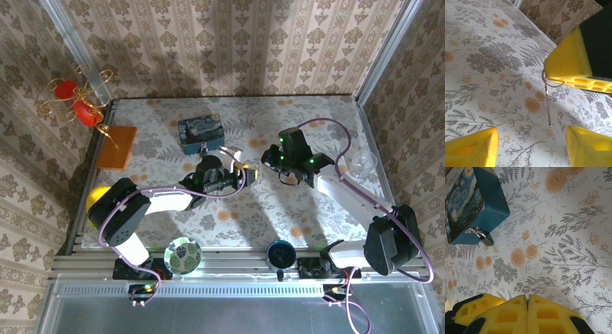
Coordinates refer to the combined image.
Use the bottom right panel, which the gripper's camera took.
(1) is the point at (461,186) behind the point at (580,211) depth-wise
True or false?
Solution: true
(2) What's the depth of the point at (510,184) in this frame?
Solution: 31.9 centimeters
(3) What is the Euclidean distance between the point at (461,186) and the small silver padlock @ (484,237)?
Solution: 13.0 centimeters
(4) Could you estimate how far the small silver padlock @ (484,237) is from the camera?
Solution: 33.4 centimeters
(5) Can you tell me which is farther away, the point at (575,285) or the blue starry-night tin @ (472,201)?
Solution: the blue starry-night tin @ (472,201)
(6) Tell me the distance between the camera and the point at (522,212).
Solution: 29.8 centimeters
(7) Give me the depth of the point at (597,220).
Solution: 21.0 centimeters
